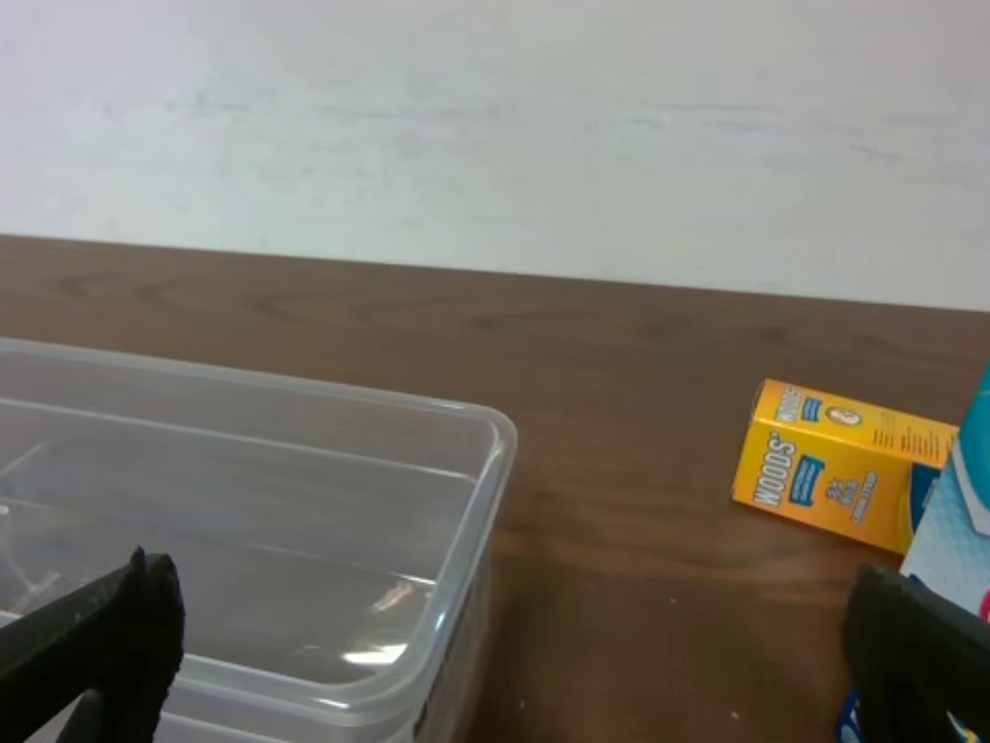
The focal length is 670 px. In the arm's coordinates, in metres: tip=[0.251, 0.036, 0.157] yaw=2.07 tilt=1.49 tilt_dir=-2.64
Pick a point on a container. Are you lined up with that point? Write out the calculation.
Container: pixel (52, 455)
Where the gripper would land, going straight down: below the image
Error right in the image: about -0.231 m
Error up in the image: about 0.197 m
Image right, in the arm's axes = (cos(yaw), sin(yaw)) = (cos(2.07), sin(2.07)) = (-0.479, 0.878)
Image up, in the arm's axes = (-sin(yaw), cos(yaw)) = (-0.878, -0.479)
Move = error right * image right + error up * image up = -0.231 * (-0.479, 0.878) + 0.197 * (-0.878, -0.479) = (-0.062, -0.297) m
New position = tip + move = (0.251, 0.036) + (-0.062, -0.297) = (0.189, -0.261) m
Distance to move = sqrt((-0.062)^2 + (-0.297)^2) = 0.303 m
Lined up (within 0.02 m)? 0.303 >= 0.02, so no
